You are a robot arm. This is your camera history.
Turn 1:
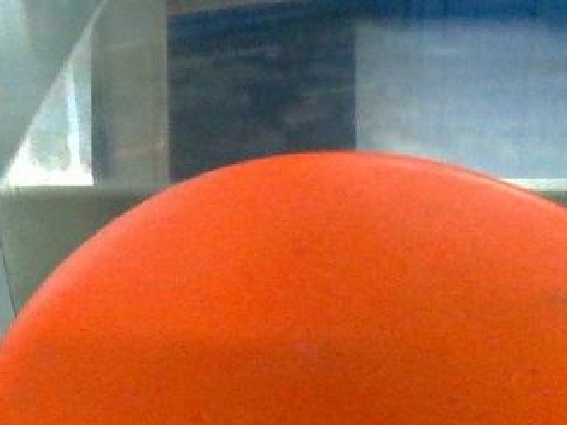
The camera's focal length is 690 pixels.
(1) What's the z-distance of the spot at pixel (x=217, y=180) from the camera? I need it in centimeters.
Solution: 7.9
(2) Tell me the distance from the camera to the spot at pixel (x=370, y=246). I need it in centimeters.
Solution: 6.9
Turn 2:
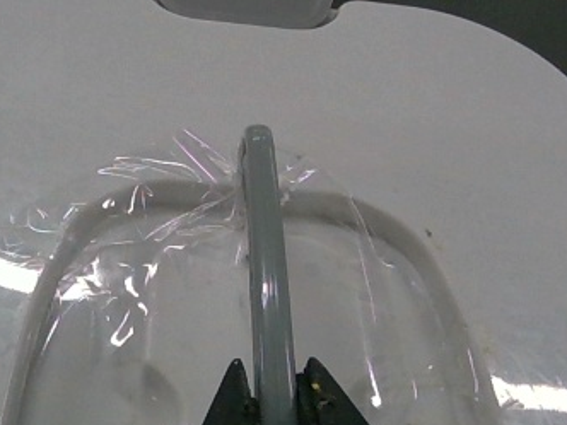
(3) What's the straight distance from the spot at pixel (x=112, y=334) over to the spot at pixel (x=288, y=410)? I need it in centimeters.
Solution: 5.8
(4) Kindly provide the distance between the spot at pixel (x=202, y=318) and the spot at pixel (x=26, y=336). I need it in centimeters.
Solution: 3.5
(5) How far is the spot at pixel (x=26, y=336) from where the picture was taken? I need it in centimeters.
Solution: 12.9
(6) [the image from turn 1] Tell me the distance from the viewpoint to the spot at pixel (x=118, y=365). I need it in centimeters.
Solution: 6.1
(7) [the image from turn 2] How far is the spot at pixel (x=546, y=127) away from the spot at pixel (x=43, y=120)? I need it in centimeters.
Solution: 13.9
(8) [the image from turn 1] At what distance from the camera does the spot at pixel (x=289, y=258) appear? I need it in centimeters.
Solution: 6.8
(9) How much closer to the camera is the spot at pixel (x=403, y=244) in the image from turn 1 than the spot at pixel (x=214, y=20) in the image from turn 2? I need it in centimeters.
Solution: 14.3
